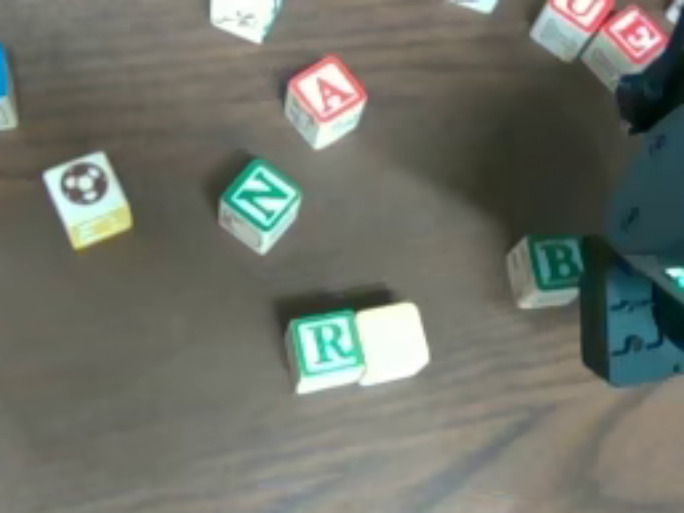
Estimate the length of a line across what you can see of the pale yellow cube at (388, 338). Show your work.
Physical size ≈ 3.4 cm
Endpoints: (382, 306), (397, 379)
Size in the image = √((397 - 382)² + (379 - 306)²) = 75 px
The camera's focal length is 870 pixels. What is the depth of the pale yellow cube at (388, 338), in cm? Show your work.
Distance from the camera = focal length · physical size / size in the image = 870 · 3.4 / 75 = 39.4 cm
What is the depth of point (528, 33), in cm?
50.2
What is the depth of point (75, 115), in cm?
43.8
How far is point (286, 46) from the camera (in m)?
0.471
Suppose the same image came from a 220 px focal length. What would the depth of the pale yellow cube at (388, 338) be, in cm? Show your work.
Distance from the camera = focal length · physical size / size in the image = 220 · 3.4 / 75 = 10.0 cm
